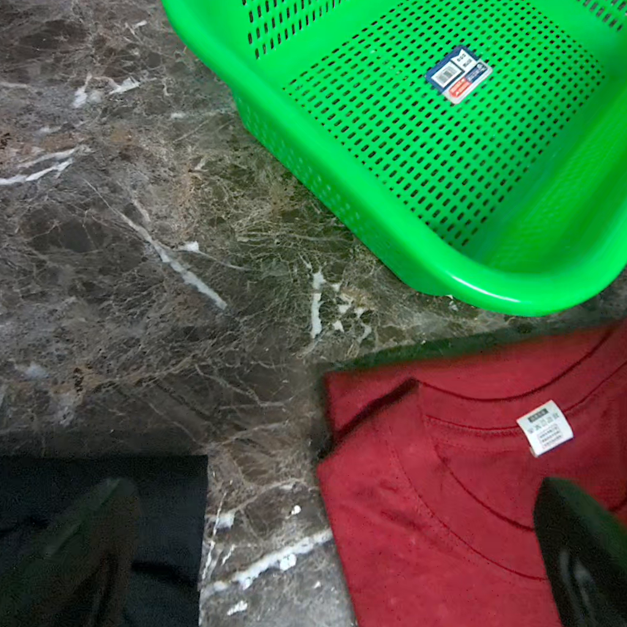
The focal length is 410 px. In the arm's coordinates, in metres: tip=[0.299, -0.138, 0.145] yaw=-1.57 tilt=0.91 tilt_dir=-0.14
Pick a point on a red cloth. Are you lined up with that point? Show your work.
Red cloth: pixel (432, 476)
Spot straight below the gripper: (293, 482)
Offset right in the picture: about 0.070 m
Offset up in the picture: about 0.003 m
Picture right, in the arm's axes = (cos(yaw), sin(yaw)) = (cos(-1.57), sin(-1.57)) = (0.001, -1.000)
Picture up, in the arm's axes = (-sin(yaw), cos(yaw)) = (1.000, 0.001)
Move = offset right * picture right + offset up * picture up = 0.070 * (0.001, -1.000) + 0.003 * (1.000, 0.001) = (0.003, -0.070) m
Goal = tip + move = (0.299, -0.138) + (0.003, -0.070) = (0.302, -0.208) m
Length of the move = sqrt(0.003^2 + (-0.070)^2) = 0.070 m
Lined up (within 0.02 m)? 0.070 >= 0.02, so no
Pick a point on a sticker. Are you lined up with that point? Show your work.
Sticker: pixel (461, 72)
Spot straight below the gripper: (293, 482)
Offset right in the picture: about 0.125 m
Offset up in the picture: about 0.278 m
Picture right, in the arm's axes = (cos(yaw), sin(yaw)) = (cos(-1.57), sin(-1.57)) = (0.001, -1.000)
Picture up, in the arm's axes = (-sin(yaw), cos(yaw)) = (1.000, 0.001)
Move = offset right * picture right + offset up * picture up = 0.125 * (0.001, -1.000) + 0.278 * (1.000, 0.001) = (0.278, -0.125) m
Goal = tip + move = (0.299, -0.138) + (0.278, -0.125) = (0.577, -0.263) m
Length of the move = sqrt(0.278^2 + (-0.125)^2) = 0.305 m
Lined up (within 0.02 m)? 0.305 >= 0.02, so no
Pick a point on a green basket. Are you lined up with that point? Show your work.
Green basket: pixel (501, 195)
Spot straight below the gripper: (293, 482)
Offset right in the picture: about 0.144 m
Offset up in the picture: about 0.173 m
Picture right, in the arm's axes = (cos(yaw), sin(yaw)) = (cos(-1.57), sin(-1.57)) = (0.001, -1.000)
Picture up, in the arm's axes = (-sin(yaw), cos(yaw)) = (1.000, 0.001)
Move = offset right * picture right + offset up * picture up = 0.144 * (0.001, -1.000) + 0.173 * (1.000, 0.001) = (0.173, -0.144) m
Goal = tip + move = (0.299, -0.138) + (0.173, -0.144) = (0.472, -0.282) m
Length of the move = sqrt(0.173^2 + (-0.144)^2) = 0.225 m
Lined up (within 0.02 m)? 0.225 >= 0.02, so no
